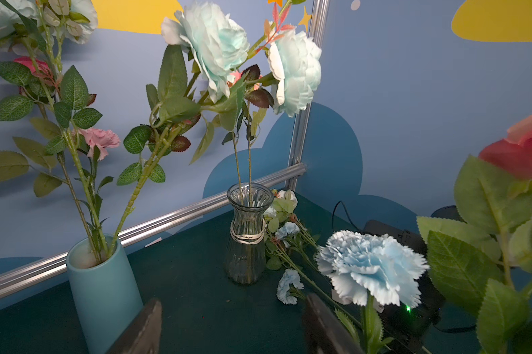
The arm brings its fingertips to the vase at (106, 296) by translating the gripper 17 centimetres left, 19 centimetres down and 14 centimetres forward.
